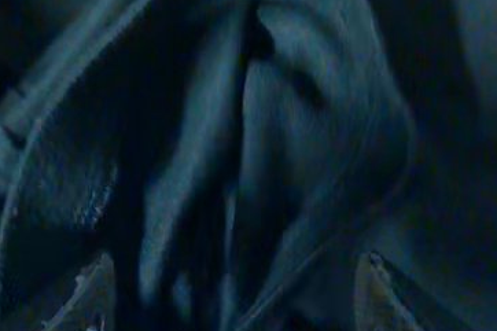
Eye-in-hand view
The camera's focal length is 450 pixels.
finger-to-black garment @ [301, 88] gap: 59 millimetres
